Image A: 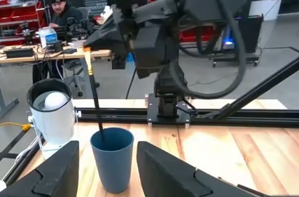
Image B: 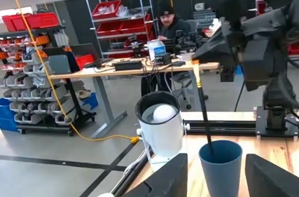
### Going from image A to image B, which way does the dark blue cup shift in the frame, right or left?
right

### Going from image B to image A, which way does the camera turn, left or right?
right

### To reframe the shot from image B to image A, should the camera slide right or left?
right

